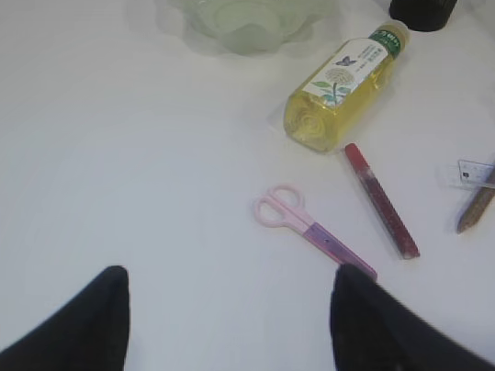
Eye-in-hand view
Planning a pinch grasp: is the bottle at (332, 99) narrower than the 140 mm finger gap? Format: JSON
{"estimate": true}
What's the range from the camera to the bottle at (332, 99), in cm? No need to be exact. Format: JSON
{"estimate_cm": 43}
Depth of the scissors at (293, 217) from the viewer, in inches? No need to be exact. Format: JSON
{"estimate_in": 16}
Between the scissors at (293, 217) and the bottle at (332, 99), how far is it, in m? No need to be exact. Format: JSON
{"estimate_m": 0.12}
